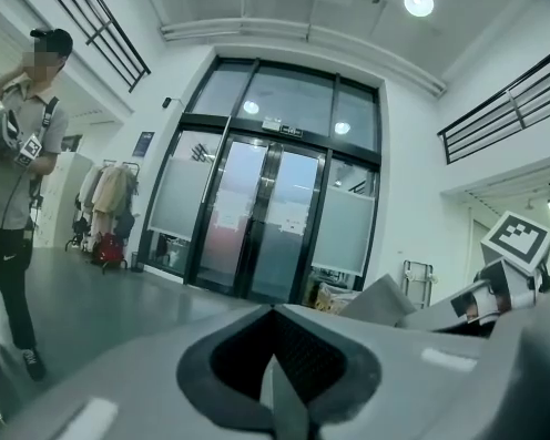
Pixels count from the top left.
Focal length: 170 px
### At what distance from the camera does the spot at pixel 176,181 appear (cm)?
Close to 229.0 cm.

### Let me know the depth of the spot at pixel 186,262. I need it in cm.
It's roughly 209.9 cm from the lens.

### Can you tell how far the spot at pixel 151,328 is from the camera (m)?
It's 0.981 m away.

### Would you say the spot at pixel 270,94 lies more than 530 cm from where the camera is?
no

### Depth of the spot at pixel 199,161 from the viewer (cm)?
233.5 cm.

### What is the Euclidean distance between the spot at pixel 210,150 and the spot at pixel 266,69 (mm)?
Approximately 2059 mm.

